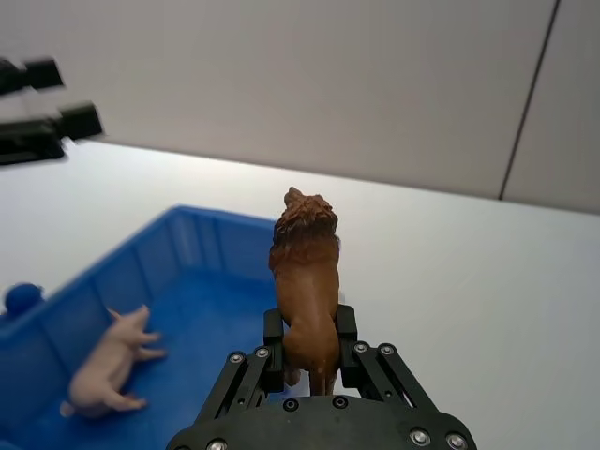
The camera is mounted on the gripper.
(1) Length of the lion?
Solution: About 7.6 centimeters.
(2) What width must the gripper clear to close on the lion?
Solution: About 2.8 centimeters.
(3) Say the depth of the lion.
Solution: About 16.4 centimeters.
